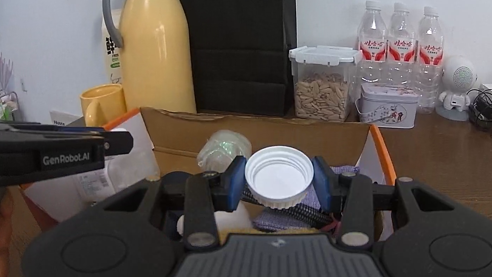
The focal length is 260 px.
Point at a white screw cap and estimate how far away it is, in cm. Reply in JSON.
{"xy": [279, 176], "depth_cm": 12.8}
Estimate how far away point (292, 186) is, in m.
0.123
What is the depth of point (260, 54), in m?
0.479
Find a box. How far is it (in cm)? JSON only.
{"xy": [258, 131], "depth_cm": 31.9}
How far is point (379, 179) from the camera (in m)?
0.213
